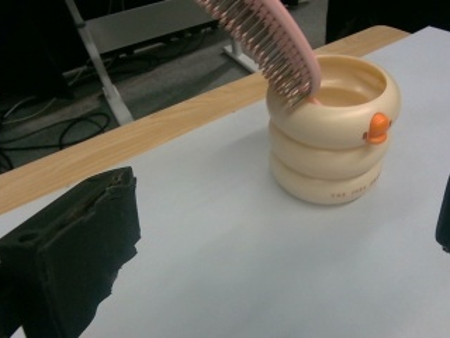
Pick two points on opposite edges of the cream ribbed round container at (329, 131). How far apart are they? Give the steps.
Real size: about 12.5 cm
Opposite edges: (333, 55), (333, 203)
Size in the image = 203 - 55 = 148 px
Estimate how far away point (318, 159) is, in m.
0.230
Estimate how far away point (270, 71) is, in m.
0.186
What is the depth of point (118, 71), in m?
1.814
